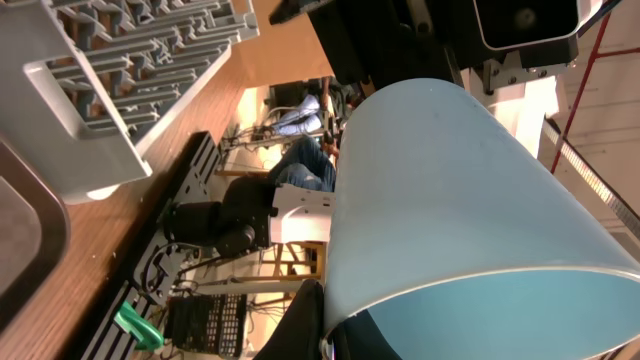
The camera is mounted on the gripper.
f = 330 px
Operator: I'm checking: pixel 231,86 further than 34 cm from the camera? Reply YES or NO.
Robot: YES
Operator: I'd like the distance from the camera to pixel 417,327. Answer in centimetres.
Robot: 11.9 cm
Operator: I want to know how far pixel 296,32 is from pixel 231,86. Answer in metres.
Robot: 0.213 m
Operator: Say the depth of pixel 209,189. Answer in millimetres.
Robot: 550 mm
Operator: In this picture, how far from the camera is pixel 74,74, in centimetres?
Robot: 24.3 cm
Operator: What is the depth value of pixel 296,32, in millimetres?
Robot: 797 mm
